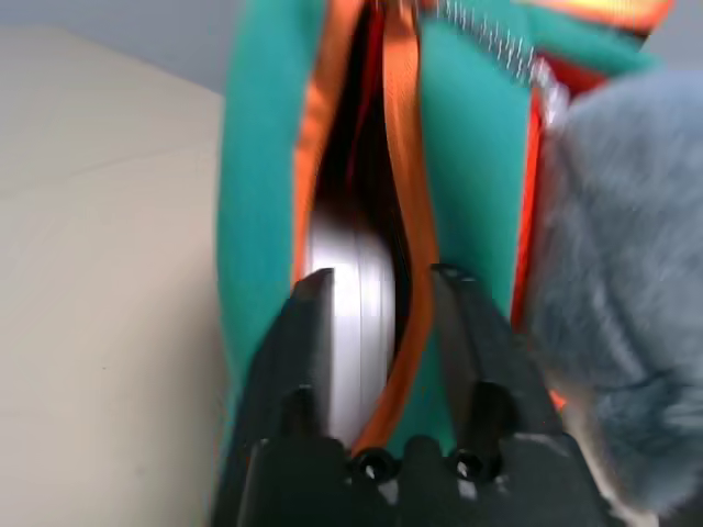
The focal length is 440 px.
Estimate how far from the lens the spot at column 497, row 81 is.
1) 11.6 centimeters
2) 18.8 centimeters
1
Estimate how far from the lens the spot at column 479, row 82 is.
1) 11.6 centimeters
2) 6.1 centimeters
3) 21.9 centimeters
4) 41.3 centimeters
1
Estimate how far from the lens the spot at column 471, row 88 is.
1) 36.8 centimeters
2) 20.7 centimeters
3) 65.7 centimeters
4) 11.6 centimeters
4
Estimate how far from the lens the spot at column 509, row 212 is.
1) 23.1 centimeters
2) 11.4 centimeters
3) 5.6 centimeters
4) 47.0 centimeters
2
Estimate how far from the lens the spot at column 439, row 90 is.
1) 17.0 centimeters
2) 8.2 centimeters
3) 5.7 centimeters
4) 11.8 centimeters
4
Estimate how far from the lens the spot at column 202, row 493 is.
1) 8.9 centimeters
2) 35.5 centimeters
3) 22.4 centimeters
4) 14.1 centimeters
3
